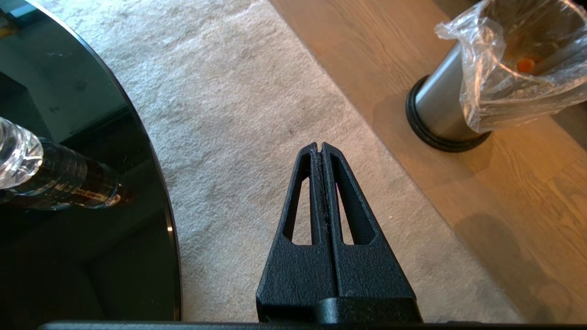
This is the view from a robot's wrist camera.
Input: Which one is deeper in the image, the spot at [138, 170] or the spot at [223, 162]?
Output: the spot at [223, 162]
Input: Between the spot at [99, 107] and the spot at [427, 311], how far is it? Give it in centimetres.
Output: 71.9 cm
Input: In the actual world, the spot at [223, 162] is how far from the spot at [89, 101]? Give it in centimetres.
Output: 44.2 cm
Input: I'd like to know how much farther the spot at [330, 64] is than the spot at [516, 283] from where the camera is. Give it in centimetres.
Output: 17.2 cm
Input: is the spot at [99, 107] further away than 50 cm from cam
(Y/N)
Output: N
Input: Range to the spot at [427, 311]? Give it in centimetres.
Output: 66.1 cm
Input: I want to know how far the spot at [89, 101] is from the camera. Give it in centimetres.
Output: 32.5 cm
